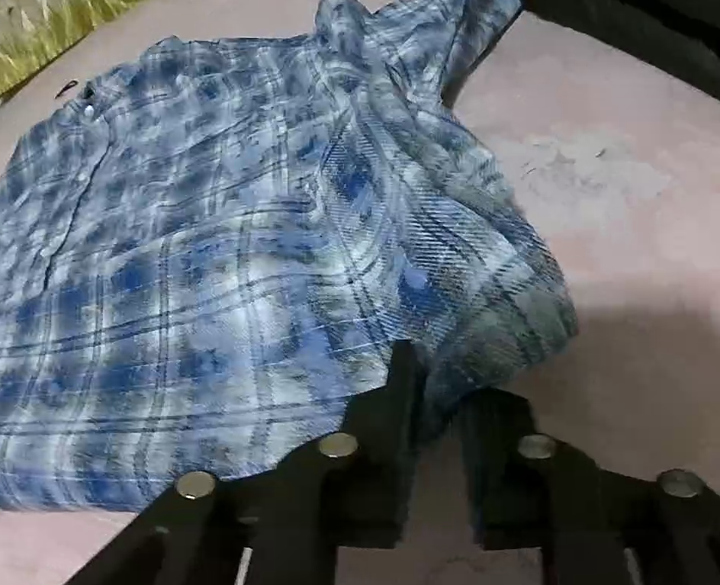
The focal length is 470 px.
Camera-to-spot at pixel (683, 359) range in m? Answer in a sentence.

Its depth is about 0.115 m.

How far into the scene is the spot at pixel (587, 155), counting from the camera in m? Tell me briefly.

0.174 m or so.

Depth to the spot at pixel (647, 63), please. Measure in m. Answer in a sentence.

It's about 0.199 m away.

